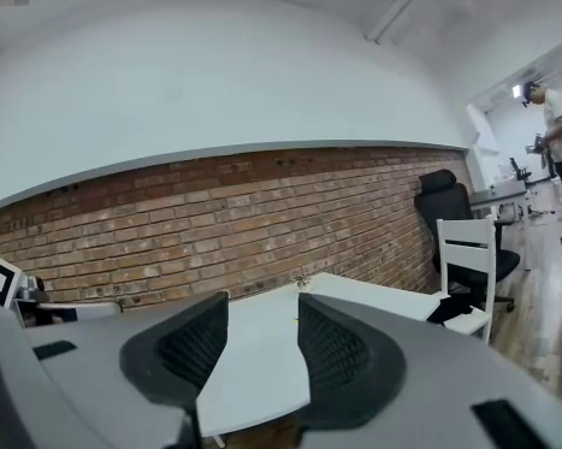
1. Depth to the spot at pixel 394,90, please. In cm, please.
126
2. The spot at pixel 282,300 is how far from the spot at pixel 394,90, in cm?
189
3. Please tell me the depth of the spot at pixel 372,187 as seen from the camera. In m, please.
1.16
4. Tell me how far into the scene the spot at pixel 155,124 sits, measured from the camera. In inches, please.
24
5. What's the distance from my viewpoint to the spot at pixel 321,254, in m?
0.96
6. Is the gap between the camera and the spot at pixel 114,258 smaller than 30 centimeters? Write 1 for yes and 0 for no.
0
